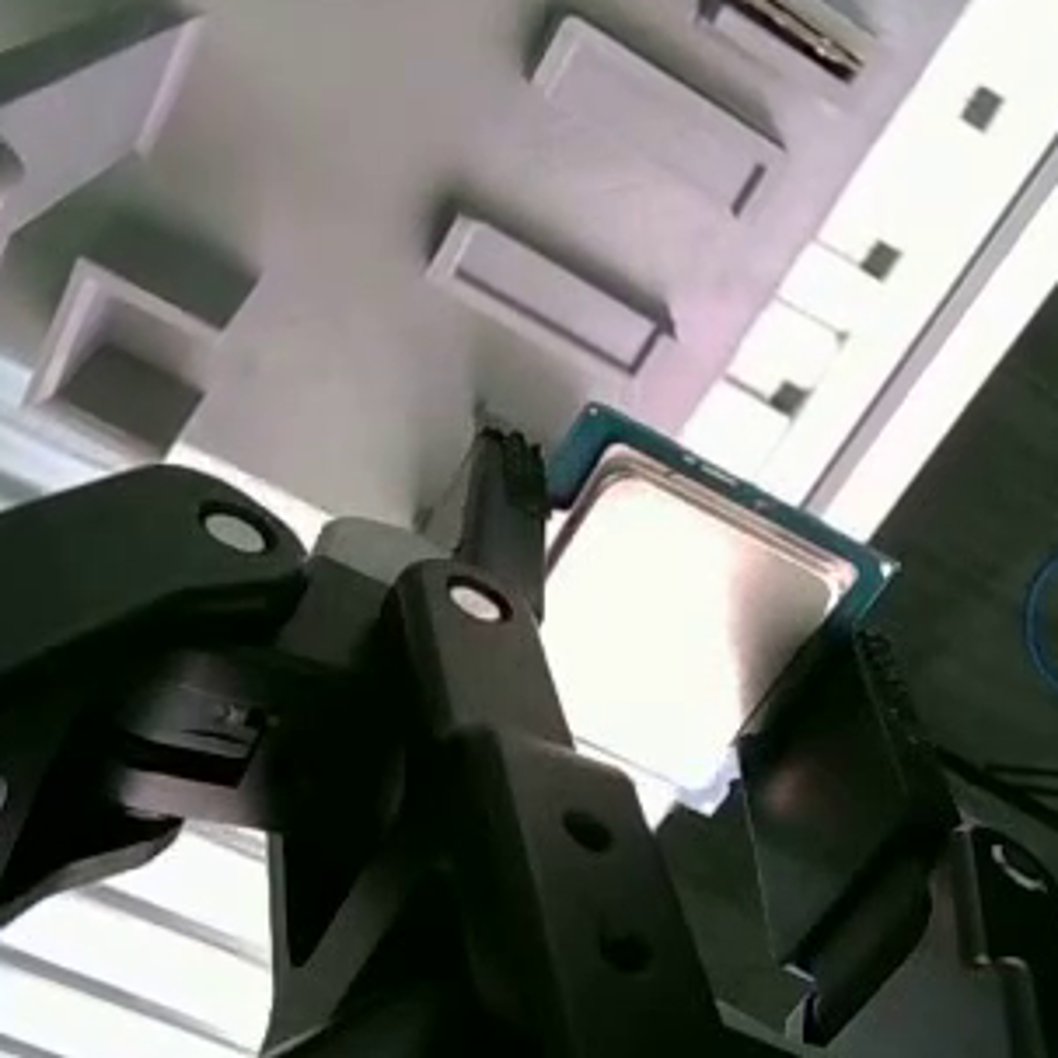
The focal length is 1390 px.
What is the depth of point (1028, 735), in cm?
141.9
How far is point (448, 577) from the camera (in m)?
0.113
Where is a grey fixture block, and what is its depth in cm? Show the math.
Pixel: (591, 75)
Edges: (550, 50), (764, 183)
Apparent span = sqrt((764 - 550)**2 + (183 - 50)**2) = 252 px
True span ~ 5.5 cm
Depth = focal length * true span / apparent span = 1390 * 5.5 / 252 = 30.3 cm
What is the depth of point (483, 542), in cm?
12.6
